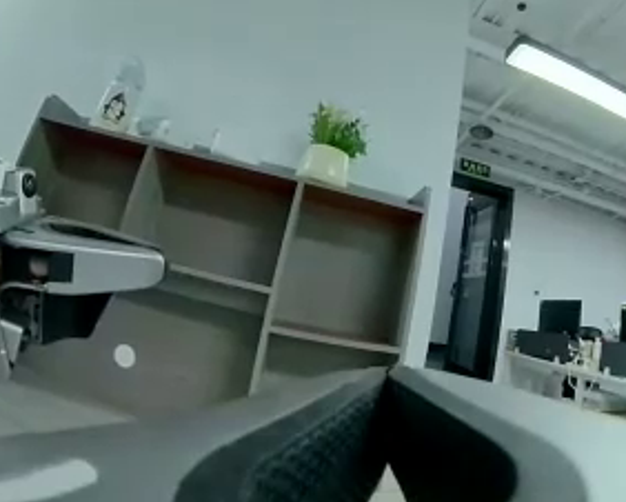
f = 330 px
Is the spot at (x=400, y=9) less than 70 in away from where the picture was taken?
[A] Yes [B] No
[A] Yes
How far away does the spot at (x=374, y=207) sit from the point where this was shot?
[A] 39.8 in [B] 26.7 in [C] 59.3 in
[B] 26.7 in
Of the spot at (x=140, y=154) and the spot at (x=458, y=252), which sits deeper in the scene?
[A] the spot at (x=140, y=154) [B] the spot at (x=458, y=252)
[B] the spot at (x=458, y=252)
